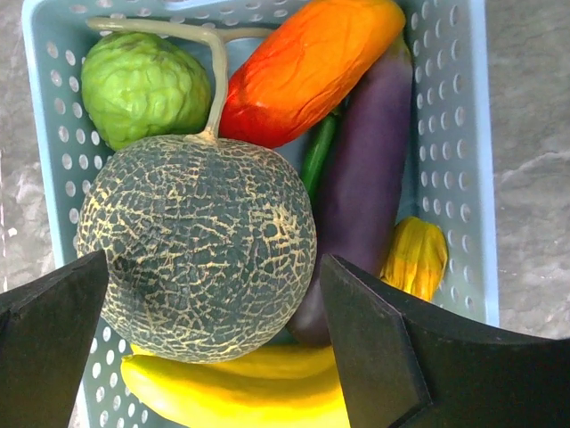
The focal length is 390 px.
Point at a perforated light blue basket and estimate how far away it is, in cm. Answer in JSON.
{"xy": [448, 192], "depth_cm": 18.6}
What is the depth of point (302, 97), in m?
0.204
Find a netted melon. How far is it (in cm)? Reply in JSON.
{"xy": [197, 218], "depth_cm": 14.9}
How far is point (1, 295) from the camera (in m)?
0.100
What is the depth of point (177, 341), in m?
0.159
